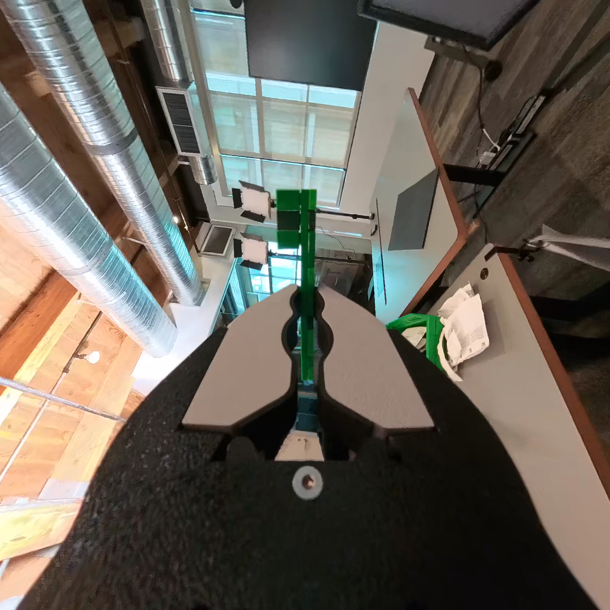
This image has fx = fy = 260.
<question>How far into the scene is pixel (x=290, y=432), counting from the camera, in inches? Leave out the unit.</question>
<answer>161.6</answer>
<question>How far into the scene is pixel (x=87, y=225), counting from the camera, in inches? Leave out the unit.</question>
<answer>72.9</answer>
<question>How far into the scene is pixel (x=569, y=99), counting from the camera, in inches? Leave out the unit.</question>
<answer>49.3</answer>
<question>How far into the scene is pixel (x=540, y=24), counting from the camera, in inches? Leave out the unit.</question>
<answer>58.9</answer>
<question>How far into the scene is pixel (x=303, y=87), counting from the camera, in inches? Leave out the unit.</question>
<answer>128.8</answer>
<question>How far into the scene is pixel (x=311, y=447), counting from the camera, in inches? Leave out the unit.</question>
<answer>157.6</answer>
